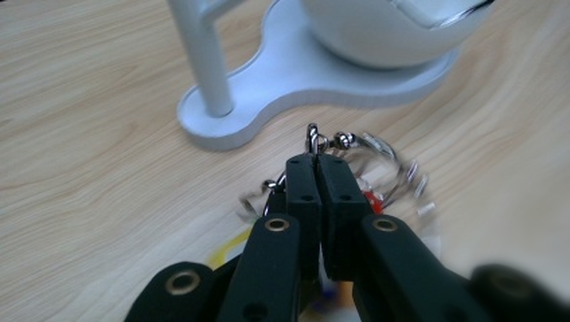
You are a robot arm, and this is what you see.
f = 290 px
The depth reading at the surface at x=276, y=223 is 0.075 m.
